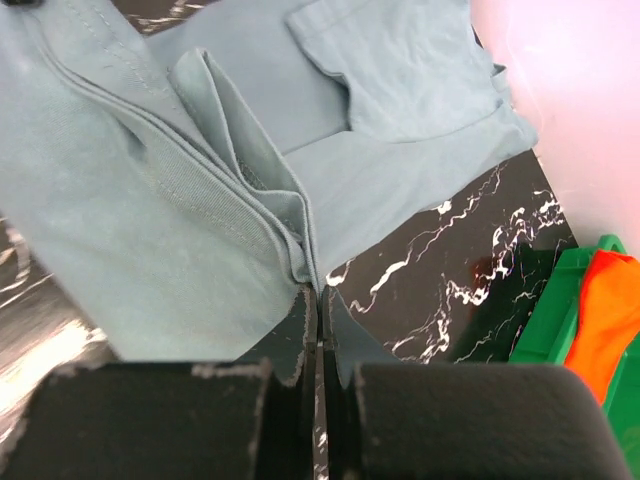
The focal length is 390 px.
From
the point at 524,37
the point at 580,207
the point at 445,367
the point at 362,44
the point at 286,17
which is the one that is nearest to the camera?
the point at 445,367

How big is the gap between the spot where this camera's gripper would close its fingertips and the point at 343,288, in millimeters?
190

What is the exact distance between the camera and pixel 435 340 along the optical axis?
387 millimetres

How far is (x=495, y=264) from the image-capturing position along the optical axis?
17.47 inches

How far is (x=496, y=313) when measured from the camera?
1.438 ft

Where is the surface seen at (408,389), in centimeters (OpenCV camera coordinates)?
(0.7, 1.2, 3.3)

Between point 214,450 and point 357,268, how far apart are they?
31.8cm

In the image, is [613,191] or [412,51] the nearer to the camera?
[412,51]

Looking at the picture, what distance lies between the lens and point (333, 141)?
0.339 metres

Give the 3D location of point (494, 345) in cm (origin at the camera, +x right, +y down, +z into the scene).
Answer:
(18.9, 11.2, 43.2)

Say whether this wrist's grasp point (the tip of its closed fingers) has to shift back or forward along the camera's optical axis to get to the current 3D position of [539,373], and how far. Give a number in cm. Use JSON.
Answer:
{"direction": "back", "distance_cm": 11.5}

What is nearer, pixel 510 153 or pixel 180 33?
pixel 180 33

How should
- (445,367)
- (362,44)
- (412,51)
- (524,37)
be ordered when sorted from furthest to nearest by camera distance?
(524,37) > (412,51) > (362,44) > (445,367)

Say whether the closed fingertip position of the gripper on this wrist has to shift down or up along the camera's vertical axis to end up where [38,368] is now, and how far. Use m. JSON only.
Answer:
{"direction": "down", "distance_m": 0.053}

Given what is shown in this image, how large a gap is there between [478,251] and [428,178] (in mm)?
109

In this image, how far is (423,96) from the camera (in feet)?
1.287

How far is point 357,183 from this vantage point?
1.139 feet

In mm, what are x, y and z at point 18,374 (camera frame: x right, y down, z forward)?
(-175, 74, 221)

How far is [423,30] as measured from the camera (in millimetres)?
400

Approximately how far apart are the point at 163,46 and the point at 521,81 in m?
0.400

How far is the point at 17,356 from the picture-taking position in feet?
0.727

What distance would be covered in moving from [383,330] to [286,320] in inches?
10.33

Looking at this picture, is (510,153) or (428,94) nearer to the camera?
(428,94)

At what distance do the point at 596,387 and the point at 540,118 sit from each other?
324 millimetres

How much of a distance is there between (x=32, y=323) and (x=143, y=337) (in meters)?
0.068

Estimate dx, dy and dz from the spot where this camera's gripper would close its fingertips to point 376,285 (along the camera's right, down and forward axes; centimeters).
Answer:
(4.9, 1.8, 20.6)

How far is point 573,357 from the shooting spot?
15.72 inches
